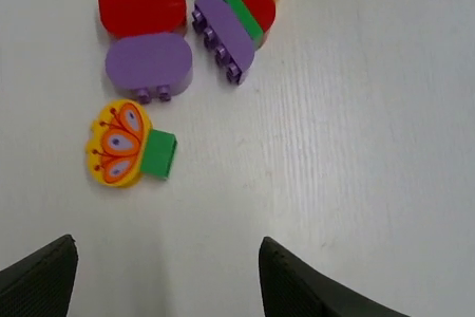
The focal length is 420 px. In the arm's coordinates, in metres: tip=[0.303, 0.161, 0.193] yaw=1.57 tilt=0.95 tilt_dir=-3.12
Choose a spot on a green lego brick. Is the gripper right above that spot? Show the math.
Green lego brick: pixel (159, 147)
Where the gripper would land: (183, 236)
Gap right in the image: about -0.016 m
Gap up in the image: about 0.064 m
Image right, in the arm's axes = (cos(yaw), sin(yaw)) = (cos(1.57), sin(1.57)) = (0.001, 1.000)
Image up, in the arm's axes = (-sin(yaw), cos(yaw)) = (-1.000, 0.001)
Move = gap right * image right + gap up * image up = -0.016 * (0.001, 1.000) + 0.064 * (-1.000, 0.001) = (-0.064, -0.016) m
New position = tip + move = (0.303, 0.161) + (-0.064, -0.016) = (0.239, 0.145) m
Length of the move = sqrt((-0.064)^2 + (-0.016)^2) = 0.066 m
Lined up (within 0.02 m)? 0.066 >= 0.02, so no
